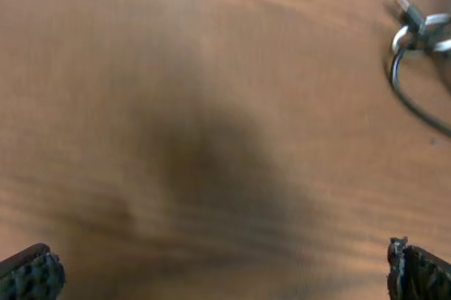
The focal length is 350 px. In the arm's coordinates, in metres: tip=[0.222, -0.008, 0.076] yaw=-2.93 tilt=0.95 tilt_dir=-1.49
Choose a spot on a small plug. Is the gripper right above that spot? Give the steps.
Small plug: pixel (412, 17)
Spot straight below the gripper: (194, 292)
Gap right in the image ≈ 0.158 m
Gap up in the image ≈ 0.200 m
Image right, in the arm's axes = (cos(yaw), sin(yaw)) = (cos(-2.93), sin(-2.93)) = (-0.978, -0.210)
Image up, in the arm's axes = (-sin(yaw), cos(yaw)) = (0.210, -0.978)
Move = gap right · image right + gap up · image up = 0.158 · (-0.978, -0.210) + 0.200 · (0.210, -0.978) = (-0.113, -0.229) m
New position = tip + move = (0.222, -0.008) + (-0.113, -0.229) = (0.109, -0.237) m
Length of the move = √((-0.113)² + (-0.229)²) = 0.255 m
Lined up (within 0.02 m)? 0.255 ≥ 0.02, so no
